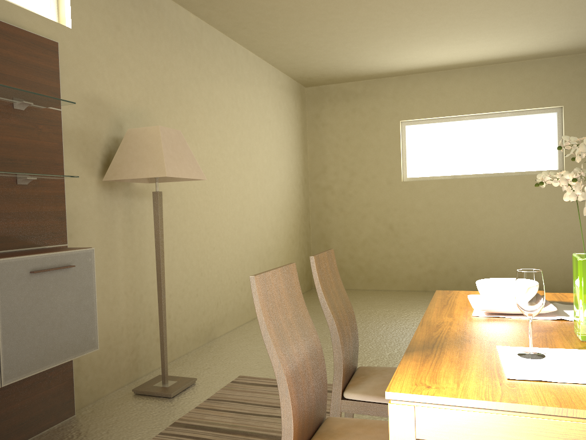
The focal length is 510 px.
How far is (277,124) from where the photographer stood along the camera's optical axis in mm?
6426

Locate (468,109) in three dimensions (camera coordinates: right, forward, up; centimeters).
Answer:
(233, 675, 146)

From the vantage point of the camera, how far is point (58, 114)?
9.93 feet

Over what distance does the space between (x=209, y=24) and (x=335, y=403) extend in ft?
13.0

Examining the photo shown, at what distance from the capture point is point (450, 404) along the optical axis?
3.62 ft

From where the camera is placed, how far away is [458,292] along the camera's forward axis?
7.85 ft

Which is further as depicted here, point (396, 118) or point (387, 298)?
point (396, 118)

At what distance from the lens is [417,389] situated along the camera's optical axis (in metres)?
1.16

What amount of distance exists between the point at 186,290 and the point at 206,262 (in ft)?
1.31

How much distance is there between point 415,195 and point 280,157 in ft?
6.50

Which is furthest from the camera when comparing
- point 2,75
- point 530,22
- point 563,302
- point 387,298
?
point 387,298

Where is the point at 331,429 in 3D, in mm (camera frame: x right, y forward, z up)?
(126, 1677, -691)

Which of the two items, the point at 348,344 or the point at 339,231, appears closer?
the point at 348,344

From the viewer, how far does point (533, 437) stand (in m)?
1.05

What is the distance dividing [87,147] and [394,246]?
482cm

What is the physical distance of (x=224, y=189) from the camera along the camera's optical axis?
16.6 feet

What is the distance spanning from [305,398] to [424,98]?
6052 mm

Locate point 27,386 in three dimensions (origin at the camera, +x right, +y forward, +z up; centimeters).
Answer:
(-145, 277, -91)

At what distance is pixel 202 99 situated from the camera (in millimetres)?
4695

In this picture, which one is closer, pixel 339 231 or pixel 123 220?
pixel 123 220

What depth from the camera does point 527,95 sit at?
21.3 ft

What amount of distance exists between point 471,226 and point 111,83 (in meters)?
4.99

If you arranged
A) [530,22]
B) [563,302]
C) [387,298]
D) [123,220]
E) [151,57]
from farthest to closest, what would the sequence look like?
[387,298], [530,22], [151,57], [123,220], [563,302]
